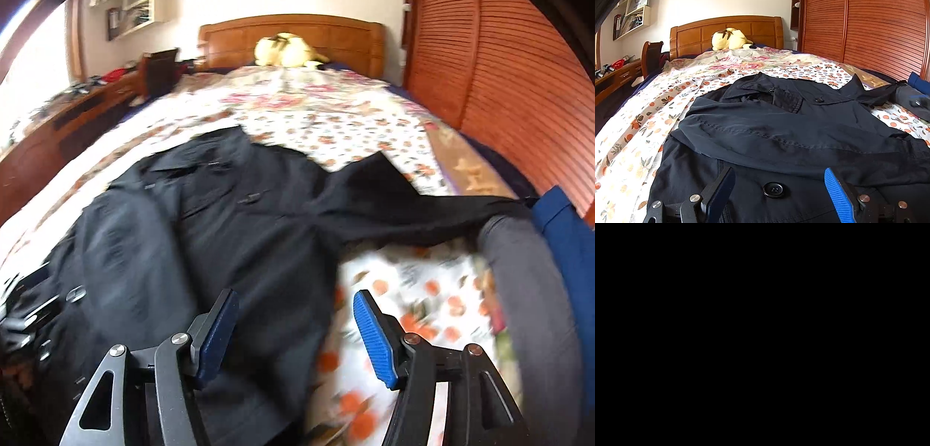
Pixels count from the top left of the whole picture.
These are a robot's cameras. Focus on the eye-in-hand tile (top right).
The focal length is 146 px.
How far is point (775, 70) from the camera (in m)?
0.661
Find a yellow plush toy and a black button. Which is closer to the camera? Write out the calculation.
Yellow plush toy: pixel (730, 42), depth ≈ 120.9 cm
Black button: pixel (774, 189), depth ≈ 14.1 cm
Depths: 14.1 < 120.9
Answer: black button
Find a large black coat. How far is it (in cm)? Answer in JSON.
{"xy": [783, 127], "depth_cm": 24.9}
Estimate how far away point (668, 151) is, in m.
0.178
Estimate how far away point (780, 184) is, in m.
0.147
